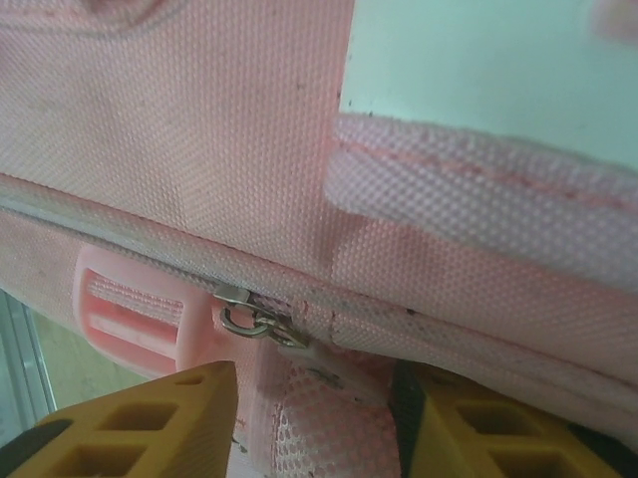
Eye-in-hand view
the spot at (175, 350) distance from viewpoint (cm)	9.8
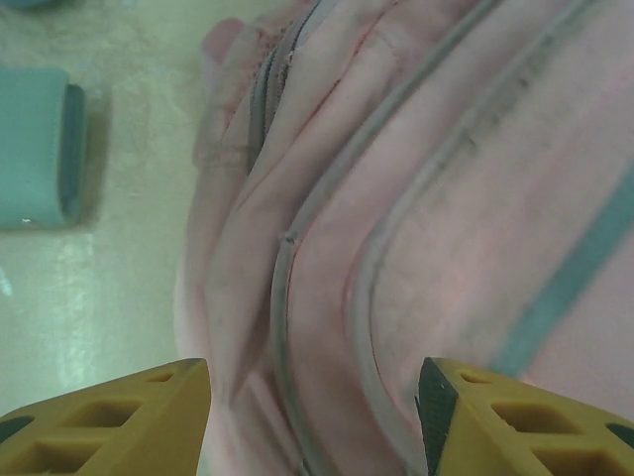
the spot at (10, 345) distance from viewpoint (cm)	17.1
